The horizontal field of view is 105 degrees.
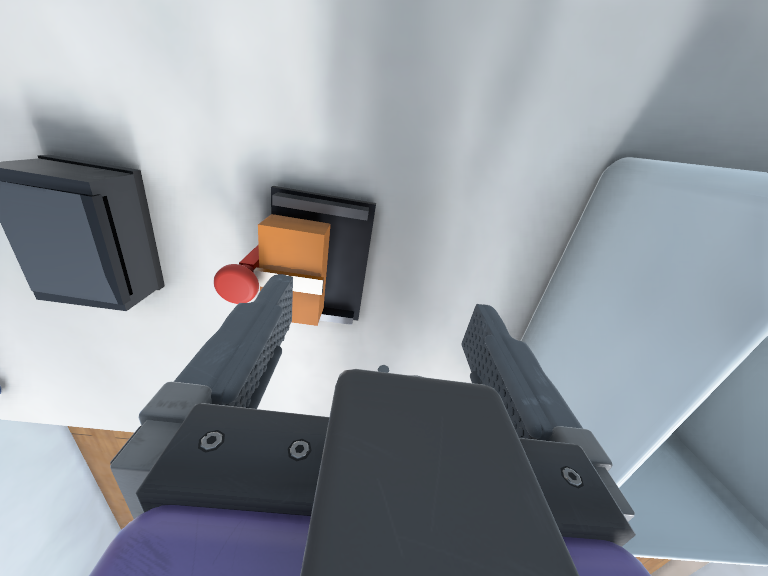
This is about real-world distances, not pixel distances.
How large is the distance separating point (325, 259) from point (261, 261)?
45 mm

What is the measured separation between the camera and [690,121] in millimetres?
208

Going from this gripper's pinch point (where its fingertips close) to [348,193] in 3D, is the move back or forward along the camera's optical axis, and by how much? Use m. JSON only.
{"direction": "forward", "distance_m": 0.072}

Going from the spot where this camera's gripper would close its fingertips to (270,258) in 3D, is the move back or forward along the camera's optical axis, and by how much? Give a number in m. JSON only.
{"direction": "forward", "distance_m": 0.049}

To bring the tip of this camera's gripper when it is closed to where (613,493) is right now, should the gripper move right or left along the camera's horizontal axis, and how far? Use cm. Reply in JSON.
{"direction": "right", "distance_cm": 6.0}

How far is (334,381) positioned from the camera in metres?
0.325

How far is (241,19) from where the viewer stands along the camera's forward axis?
18.0 cm

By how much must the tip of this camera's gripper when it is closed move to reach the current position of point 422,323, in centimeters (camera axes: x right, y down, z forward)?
(3.8, 2.2, 13.1)

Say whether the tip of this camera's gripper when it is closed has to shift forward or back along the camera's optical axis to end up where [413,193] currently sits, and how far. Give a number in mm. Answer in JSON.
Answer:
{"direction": "forward", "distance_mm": 72}

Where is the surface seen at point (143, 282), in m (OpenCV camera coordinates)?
(-0.196, -0.004, 0.240)

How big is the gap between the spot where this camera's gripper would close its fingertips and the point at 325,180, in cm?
12.5

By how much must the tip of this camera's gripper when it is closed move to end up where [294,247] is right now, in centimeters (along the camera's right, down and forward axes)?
(-6.1, -4.1, 4.5)

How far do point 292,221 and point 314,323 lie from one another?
0.262 ft

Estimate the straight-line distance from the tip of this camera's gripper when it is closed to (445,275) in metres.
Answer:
0.122

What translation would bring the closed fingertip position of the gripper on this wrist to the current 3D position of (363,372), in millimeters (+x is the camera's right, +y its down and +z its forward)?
(-3, 3, -104)

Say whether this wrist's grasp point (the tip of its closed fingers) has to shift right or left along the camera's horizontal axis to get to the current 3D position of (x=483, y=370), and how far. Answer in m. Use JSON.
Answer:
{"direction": "right", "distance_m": 0.046}

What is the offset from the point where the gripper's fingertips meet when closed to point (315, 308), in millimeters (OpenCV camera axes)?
(-52, 3, 69)

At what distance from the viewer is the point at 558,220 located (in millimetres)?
241

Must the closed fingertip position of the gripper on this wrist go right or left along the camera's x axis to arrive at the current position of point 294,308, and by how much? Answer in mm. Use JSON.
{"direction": "left", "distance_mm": 68}

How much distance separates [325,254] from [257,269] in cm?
4.9
